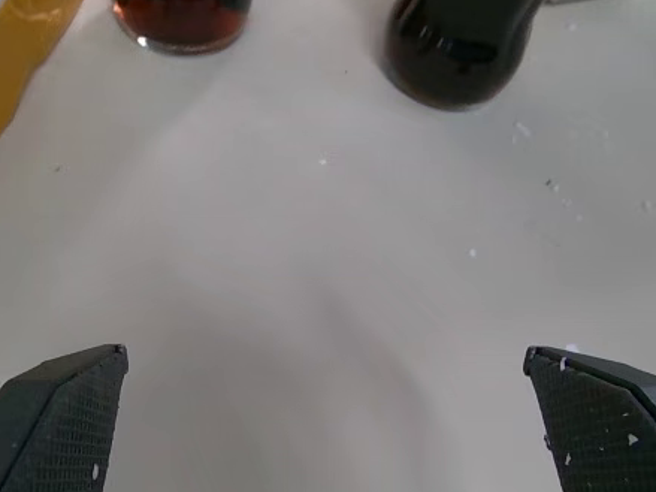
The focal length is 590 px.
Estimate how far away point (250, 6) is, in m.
0.235
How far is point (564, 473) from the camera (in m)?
0.091
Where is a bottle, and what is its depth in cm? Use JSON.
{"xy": [178, 5], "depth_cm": 21.7}
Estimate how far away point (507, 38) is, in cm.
20.5
